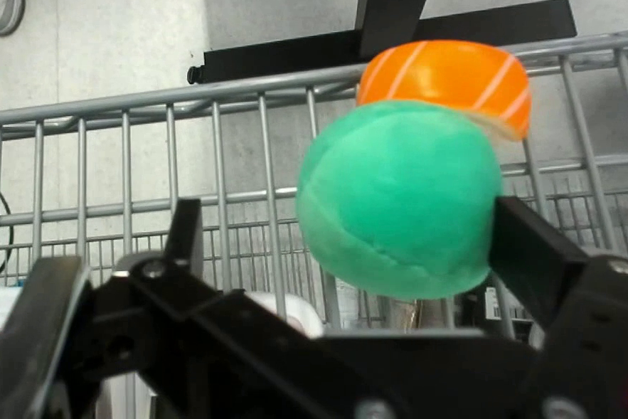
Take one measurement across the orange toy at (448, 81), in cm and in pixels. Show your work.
True span ~ 5.8 cm
Endpoints: (369, 63), (531, 100)
Span in the image = sqrt((531 - 369)**2 + (100 - 63)**2) = 166 px
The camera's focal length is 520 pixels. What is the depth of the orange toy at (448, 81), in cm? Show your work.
Distance = focal length * true span / span in the image = 520 * 5.8 / 166 = 18.2 cm
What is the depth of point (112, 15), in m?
1.092
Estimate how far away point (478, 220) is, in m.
0.150
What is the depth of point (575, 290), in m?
0.102
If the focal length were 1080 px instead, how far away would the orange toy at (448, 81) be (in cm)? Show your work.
Distance = focal length * true span / span in the image = 1080 * 5.8 / 166 = 37.7 cm
